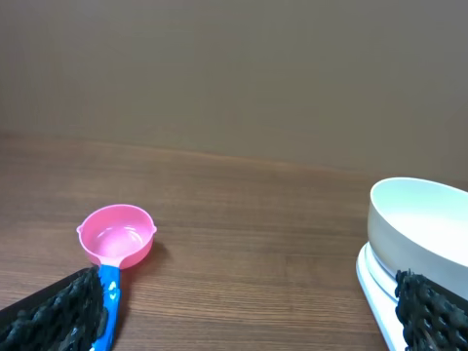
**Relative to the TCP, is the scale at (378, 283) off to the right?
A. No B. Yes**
B. Yes

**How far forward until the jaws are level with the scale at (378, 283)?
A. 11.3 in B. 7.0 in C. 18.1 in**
B. 7.0 in

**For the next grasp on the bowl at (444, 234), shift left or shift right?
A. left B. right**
B. right

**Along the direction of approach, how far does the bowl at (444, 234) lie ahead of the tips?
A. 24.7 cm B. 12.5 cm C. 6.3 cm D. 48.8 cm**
A. 24.7 cm

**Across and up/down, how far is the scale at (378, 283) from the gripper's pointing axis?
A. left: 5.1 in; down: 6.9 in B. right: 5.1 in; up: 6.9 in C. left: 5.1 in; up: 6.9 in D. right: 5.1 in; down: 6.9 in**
D. right: 5.1 in; down: 6.9 in

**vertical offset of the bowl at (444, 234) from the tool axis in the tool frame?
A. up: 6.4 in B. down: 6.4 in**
B. down: 6.4 in

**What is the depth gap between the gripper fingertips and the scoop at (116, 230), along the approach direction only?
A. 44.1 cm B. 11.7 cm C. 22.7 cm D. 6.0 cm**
C. 22.7 cm

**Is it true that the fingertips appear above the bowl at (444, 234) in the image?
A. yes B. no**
B. no

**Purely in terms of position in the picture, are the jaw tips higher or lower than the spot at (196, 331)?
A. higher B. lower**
A. higher

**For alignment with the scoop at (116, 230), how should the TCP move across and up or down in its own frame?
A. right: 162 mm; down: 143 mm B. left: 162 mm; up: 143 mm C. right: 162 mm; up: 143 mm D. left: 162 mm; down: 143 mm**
D. left: 162 mm; down: 143 mm

